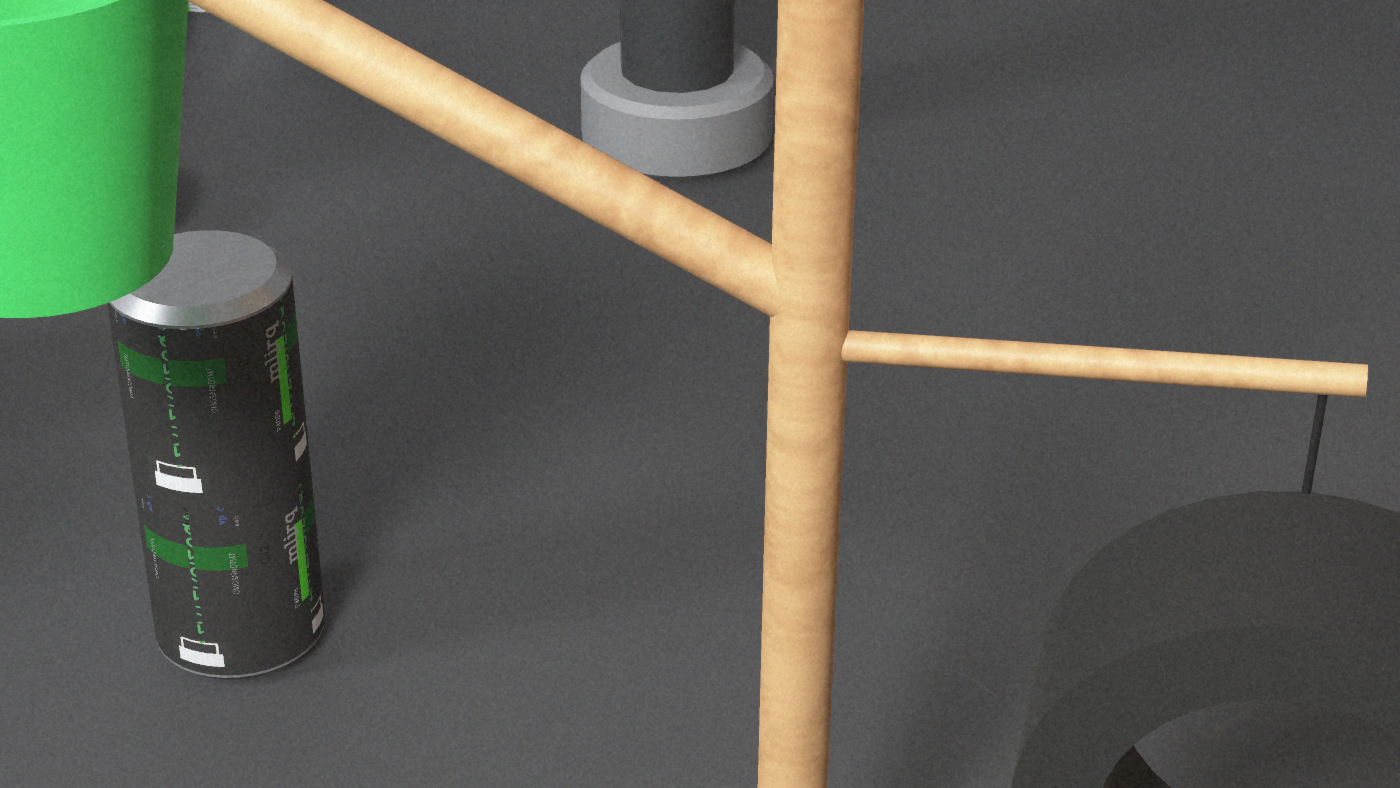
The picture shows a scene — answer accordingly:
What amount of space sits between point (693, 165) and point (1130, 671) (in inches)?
22.46

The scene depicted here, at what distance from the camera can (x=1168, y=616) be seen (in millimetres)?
481

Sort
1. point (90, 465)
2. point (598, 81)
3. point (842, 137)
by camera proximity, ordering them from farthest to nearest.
point (598, 81) → point (90, 465) → point (842, 137)

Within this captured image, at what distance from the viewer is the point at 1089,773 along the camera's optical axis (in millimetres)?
497

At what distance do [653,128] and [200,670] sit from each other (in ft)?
1.20

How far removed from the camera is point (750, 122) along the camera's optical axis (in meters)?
1.03

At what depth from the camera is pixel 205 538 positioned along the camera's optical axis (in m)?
0.71

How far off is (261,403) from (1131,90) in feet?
1.80

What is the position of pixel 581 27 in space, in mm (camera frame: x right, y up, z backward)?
(-58, 179, -1167)

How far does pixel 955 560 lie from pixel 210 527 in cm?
24.8

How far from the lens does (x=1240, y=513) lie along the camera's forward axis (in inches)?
19.79

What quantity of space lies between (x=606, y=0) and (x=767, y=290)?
0.72 metres

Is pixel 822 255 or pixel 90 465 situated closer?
pixel 822 255

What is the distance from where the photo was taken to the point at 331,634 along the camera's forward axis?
30.03 inches

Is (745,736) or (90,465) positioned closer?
(745,736)

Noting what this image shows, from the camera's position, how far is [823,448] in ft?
1.70

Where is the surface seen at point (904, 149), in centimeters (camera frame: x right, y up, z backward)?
(9.0, 10.8, -105.7)

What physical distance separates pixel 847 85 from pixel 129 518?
42.1 centimetres

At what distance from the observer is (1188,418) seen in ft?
2.87

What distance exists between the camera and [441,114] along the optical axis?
496 millimetres

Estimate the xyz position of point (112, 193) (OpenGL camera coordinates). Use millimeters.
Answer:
(-128, 44, -523)

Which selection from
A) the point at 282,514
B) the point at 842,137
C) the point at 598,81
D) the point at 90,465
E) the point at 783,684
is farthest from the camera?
the point at 598,81

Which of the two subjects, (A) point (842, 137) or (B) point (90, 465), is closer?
(A) point (842, 137)
